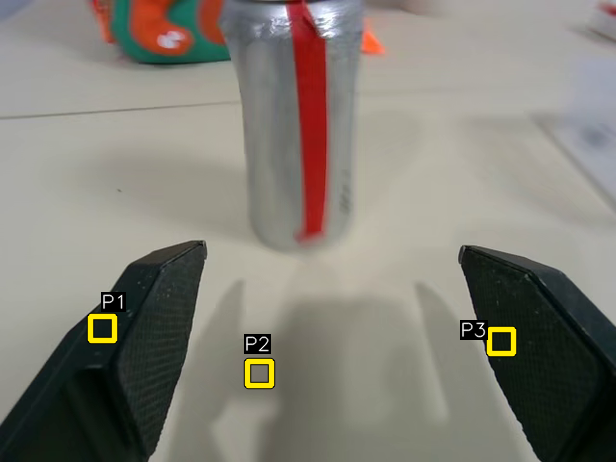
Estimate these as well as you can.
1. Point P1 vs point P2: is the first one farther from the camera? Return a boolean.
False
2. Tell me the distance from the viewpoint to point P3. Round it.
Maybe 3 inches.
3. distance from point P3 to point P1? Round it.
roughly 3 inches
